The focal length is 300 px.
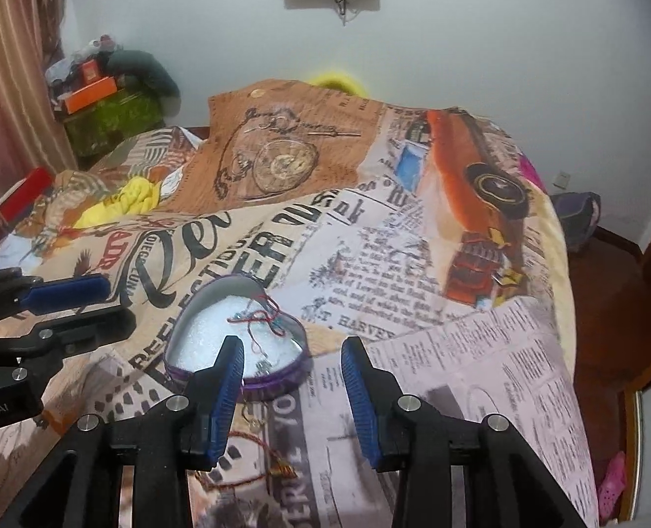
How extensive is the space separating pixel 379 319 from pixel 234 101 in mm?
587

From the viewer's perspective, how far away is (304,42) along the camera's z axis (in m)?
1.11

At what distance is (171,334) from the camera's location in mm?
190

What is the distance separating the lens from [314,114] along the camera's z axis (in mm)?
586

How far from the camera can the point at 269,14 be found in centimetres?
102.0

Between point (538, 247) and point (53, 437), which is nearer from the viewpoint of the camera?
point (53, 437)

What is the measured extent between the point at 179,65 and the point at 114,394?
5.625 ft

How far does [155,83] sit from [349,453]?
5.826 feet

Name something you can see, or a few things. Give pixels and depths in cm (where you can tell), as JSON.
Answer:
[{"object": "heart-shaped tin", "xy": [206, 338], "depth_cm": 20.7}, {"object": "loose red-gold chain", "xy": [268, 458]}]

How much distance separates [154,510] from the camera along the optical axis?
37mm

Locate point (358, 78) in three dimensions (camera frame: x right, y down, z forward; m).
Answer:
(0.174, -0.839, 1.192)

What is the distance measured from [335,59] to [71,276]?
132.5cm

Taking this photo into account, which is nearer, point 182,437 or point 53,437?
point 182,437

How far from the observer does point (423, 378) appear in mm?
211

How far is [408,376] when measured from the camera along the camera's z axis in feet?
0.70

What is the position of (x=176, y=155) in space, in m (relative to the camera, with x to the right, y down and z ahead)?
(-0.489, -0.370, 0.891)

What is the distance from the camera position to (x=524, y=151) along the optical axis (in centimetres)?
118.5
